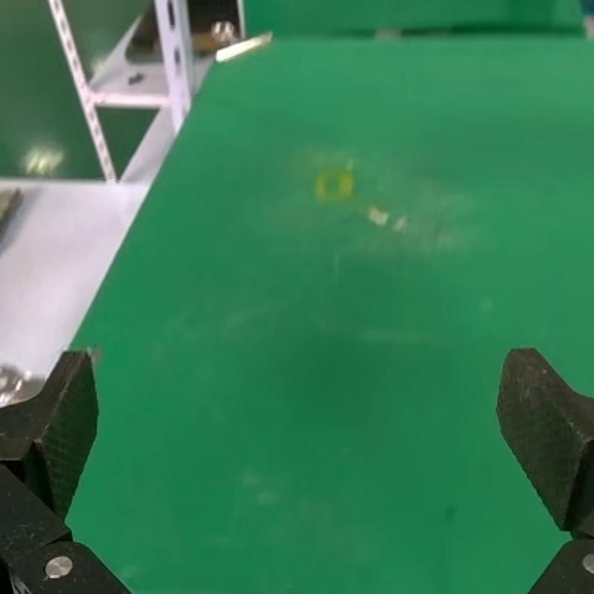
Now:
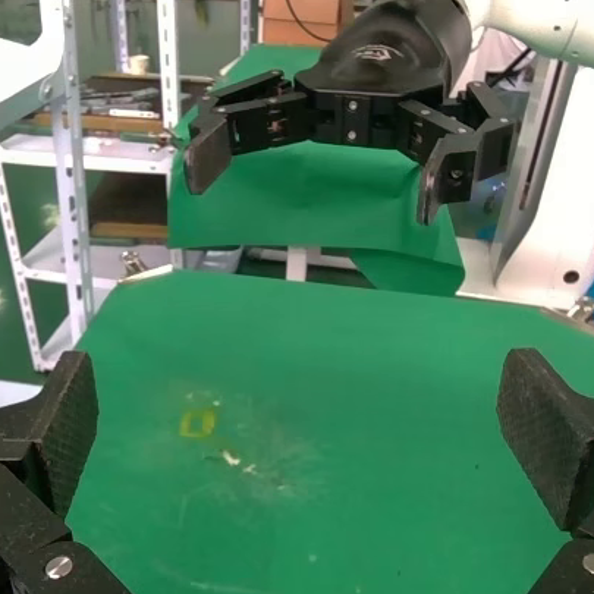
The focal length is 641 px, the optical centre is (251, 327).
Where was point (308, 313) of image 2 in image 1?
[435, 67]
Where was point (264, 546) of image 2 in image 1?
[432, 296]
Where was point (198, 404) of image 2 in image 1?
[331, 166]
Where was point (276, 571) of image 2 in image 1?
[449, 318]
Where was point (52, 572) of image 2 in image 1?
on the gripper
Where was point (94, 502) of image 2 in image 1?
[239, 267]
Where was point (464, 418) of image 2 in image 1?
out of view
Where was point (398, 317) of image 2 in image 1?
[541, 62]
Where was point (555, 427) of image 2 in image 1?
on the gripper
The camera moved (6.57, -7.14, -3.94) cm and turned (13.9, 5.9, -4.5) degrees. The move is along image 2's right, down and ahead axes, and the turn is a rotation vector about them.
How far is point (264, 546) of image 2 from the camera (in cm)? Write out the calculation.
In image 1: (432, 296)
Lens distortion: small
Without the rotation = (432, 296) rotated by (-13.9, -5.9, 4.5) degrees = (361, 464)
Parallax in x = 361 - 264 = 97 px
Pixels from centre = 361 - 251 = 110 px
Depth = (focal length · move right - pixels from centre · move ahead) / parallax = (641 · 6.57 - 110 · (-3.94)) / 97 = (4211.37 - (-433.4)) / 97 = 4644.77 / 97 = 47.9 cm
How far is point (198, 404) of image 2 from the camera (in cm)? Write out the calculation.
In image 1: (331, 166)
Lens distortion: small
Without the rotation = (331, 166) rotated by (-13.9, -5.9, 4.5) degrees = (269, 329)
Parallax in y = 329 - 404 = -75 px
Pixels from centre = 329 - 327 = 2 px
Depth = (focal length · move down - pixels from centre · move ahead) / parallax = (641 · (-7.14) - 2 · (-3.94)) / (-75) = (-4576.74 - (-7.88)) / (-75) = -4568.86 / (-75) = 60.9 cm
